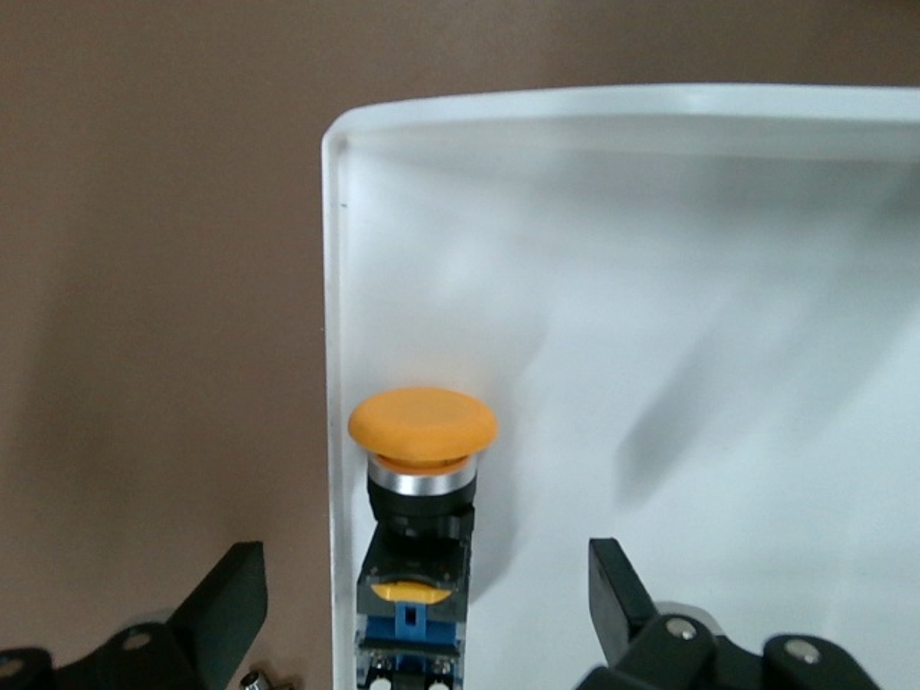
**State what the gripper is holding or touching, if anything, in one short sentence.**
The gripper doesn't appear to be holding anything, as its black fingers are open.

**Q: how far are the fingertips from the tiny orange-capped push button at 423,496?**
That's about 2.8 cm.

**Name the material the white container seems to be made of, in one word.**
Plastic

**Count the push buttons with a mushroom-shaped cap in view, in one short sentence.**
There is one push button with a mushroom-shaped cap.

